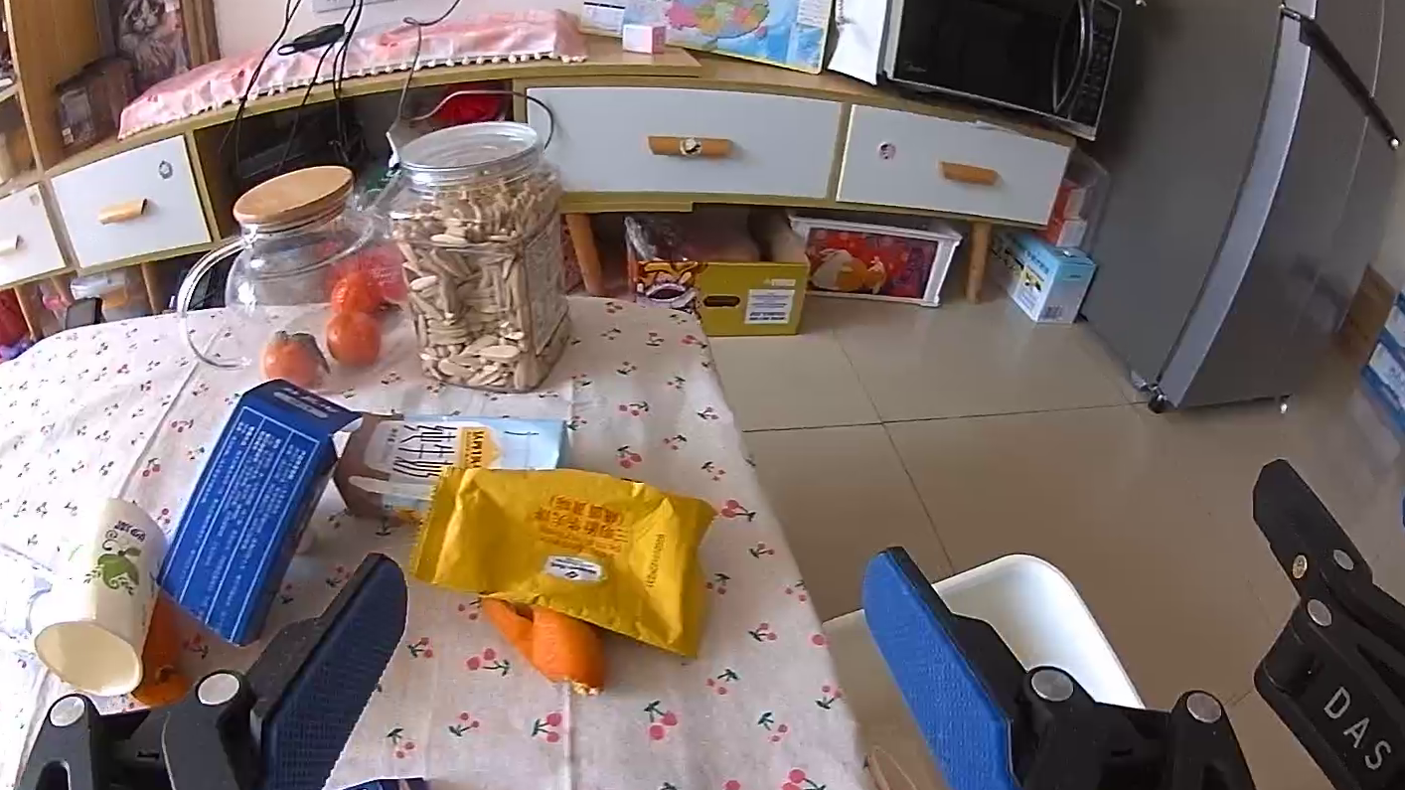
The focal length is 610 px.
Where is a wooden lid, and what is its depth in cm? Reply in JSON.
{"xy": [295, 195], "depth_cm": 32.5}
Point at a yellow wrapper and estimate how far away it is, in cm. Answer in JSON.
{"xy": [568, 543], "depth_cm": 26.2}
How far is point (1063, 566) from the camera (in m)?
0.629
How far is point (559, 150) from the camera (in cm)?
82.2
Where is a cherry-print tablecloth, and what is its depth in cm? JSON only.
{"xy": [668, 781], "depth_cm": 20.5}
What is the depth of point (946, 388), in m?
0.892
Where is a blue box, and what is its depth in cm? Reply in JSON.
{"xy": [250, 503], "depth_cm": 23.1}
